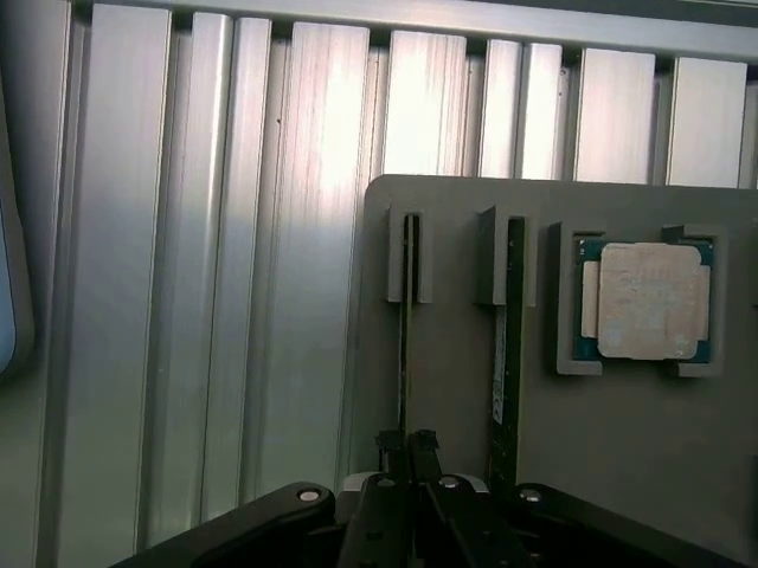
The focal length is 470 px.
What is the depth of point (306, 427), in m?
0.188
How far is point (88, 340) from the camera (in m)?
0.185
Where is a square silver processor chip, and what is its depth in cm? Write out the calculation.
Position in the image: (651, 295)
Opposite edges: (649, 360), (656, 244)
Apparent size = √((656 - 649)² + (360 - 244)²) = 116 px
Physical size ≈ 4.3 cm
Distance = focal length × physical size / apparent size = 470 × 4.3 / 116 = 17.4 cm
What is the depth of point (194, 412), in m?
0.187
